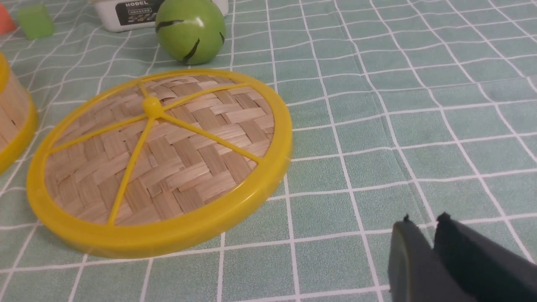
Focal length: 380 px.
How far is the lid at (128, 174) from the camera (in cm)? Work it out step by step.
Physical size ≈ 21.0 cm
Edges: (31, 207), (291, 120)
Size in the image = sqrt((291 - 31)^2 + (207 - 120)^2) = 274 px
Depth = focal length * physical size / size in the image = 380 * 21.0 / 274 = 29.1 cm
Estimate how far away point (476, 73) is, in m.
0.374
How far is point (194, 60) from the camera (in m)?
0.424
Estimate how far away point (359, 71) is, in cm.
40.1
